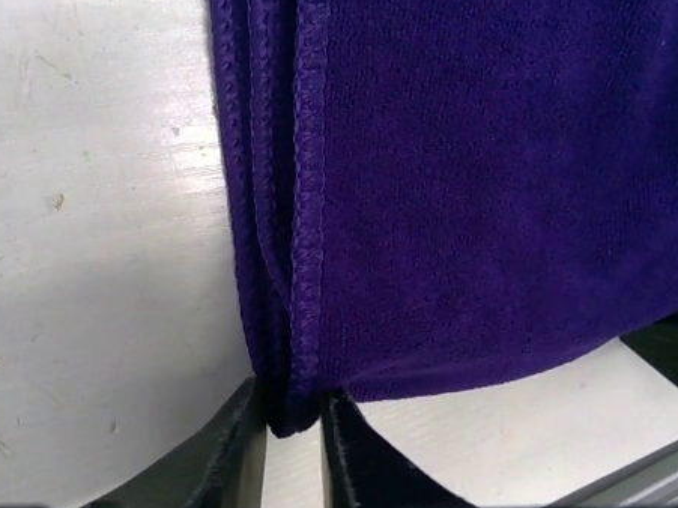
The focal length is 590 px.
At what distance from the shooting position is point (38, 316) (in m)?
0.120

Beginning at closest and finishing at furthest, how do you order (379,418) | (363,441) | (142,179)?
(363,441)
(142,179)
(379,418)

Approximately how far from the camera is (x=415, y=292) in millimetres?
143

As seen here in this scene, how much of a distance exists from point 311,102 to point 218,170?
0.97 inches

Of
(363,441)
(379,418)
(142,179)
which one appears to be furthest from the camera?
(379,418)

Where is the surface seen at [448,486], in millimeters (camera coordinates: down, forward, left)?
(81, 201, -38)

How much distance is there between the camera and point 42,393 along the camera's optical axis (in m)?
0.126

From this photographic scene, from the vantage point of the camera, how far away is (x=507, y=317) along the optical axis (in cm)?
15.8

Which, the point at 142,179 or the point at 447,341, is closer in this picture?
the point at 142,179

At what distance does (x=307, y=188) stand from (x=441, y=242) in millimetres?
38

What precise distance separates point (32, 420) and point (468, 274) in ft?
0.355

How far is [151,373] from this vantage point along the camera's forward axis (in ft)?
0.445

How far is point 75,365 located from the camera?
4.99 inches

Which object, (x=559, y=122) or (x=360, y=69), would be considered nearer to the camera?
(x=360, y=69)

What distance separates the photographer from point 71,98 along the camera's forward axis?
10.9 centimetres

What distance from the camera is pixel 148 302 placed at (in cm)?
12.9

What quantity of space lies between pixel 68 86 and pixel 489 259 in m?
0.103

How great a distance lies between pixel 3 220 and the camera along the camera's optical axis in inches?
4.36

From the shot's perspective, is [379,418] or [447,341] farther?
[379,418]

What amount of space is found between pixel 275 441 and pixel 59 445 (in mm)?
56

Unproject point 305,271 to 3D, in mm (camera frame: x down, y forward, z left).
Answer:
(4, 128, 7)

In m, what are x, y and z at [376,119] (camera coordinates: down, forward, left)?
(-0.029, 0.129, -0.008)
